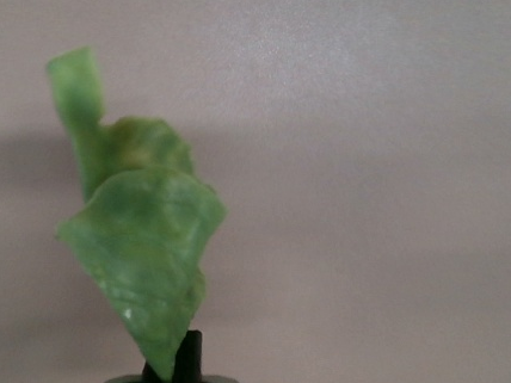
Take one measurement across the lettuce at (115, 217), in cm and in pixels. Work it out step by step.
Physical span ≈ 5.8 cm
Opposite edges: (72, 248), (191, 163)
Span in pixels = √((191 - 72)² + (248 - 163)²) = 146 px
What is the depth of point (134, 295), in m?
0.162
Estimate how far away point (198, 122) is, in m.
0.249
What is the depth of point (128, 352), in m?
0.273
